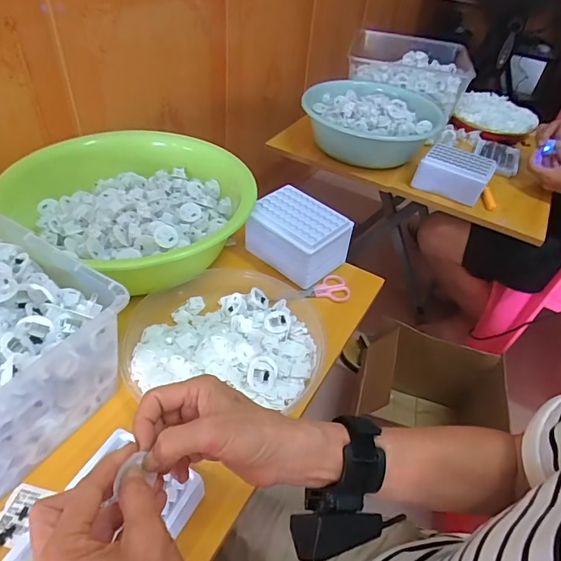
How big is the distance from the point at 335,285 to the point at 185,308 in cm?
21.9

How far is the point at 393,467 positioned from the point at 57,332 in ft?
1.01

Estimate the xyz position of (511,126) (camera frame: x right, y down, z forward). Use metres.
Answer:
(0.599, -0.400, 1.097)

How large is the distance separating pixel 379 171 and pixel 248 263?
42.1cm

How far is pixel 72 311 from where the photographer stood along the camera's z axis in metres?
0.39

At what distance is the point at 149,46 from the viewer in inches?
37.93

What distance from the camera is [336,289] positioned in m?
0.62

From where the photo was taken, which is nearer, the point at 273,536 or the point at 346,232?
the point at 273,536

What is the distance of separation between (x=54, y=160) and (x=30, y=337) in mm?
327

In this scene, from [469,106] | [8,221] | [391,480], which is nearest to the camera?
[391,480]

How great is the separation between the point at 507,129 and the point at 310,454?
43.53 inches

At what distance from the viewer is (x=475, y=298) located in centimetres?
107.1

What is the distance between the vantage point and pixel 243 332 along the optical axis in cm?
53.0

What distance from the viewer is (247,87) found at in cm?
144.5

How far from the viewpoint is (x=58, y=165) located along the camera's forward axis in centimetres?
60.5

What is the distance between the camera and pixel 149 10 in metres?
0.85

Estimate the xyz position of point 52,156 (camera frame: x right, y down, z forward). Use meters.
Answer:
(-0.318, -0.173, 0.589)

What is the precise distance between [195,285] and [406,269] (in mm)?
1012

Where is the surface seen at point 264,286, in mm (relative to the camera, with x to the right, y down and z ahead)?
(-22, 9, 596)

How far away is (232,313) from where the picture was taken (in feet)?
1.81

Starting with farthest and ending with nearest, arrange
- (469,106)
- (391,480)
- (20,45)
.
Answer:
(469,106) → (20,45) → (391,480)

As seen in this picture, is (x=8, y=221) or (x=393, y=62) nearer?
(x=8, y=221)
